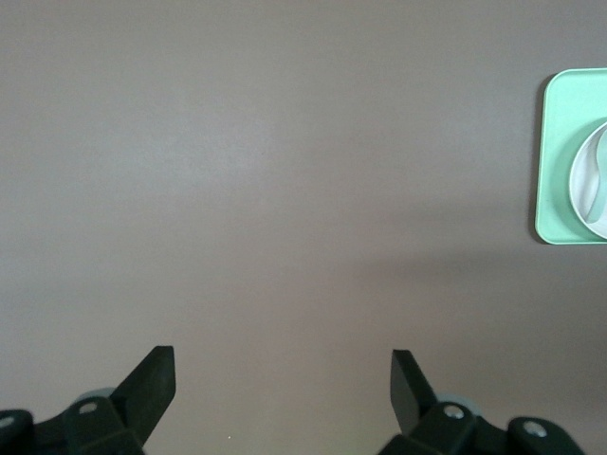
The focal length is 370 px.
Input: How far are point (226, 349) and point (475, 430) from each other, in mm?
Output: 589 mm.
Input: From where this photo was taken, how far away is point (272, 103), in mm?
Output: 577 mm.
Input: Where along the depth axis is point (317, 343), counting from the camera, in mm?
Output: 629 mm.
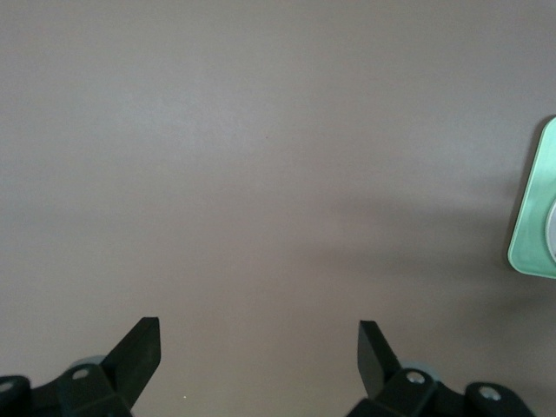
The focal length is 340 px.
Input: How far are point (106, 197) and point (382, 111) from each other, in mm?
Output: 489 mm.
Input: From where this photo was taken, how far away is point (476, 14), in mm?
Output: 517 mm.
Input: Where along the depth axis is point (382, 111), counting from the camera, in mm?
Output: 544 mm.
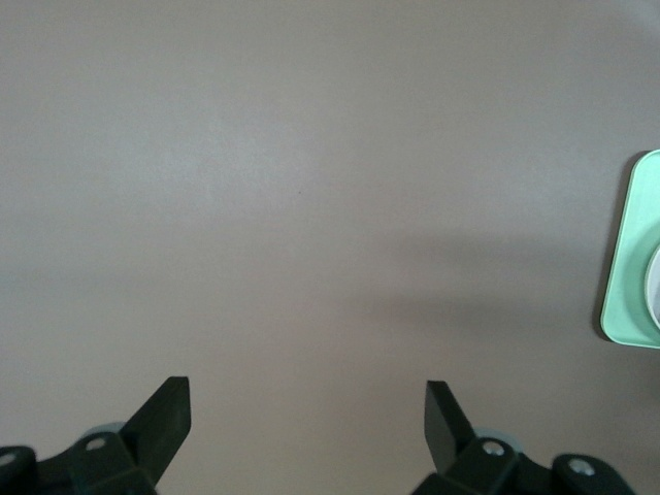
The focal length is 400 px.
Input: How far are point (243, 467) and point (603, 222) from each other, in mm?
Output: 620 mm.
Input: From where this photo was taken, how far away is point (363, 264), in mm?
Output: 552 mm.
Input: Where along the depth axis is point (634, 167), counting from the camera, in mm?
Output: 525 mm.
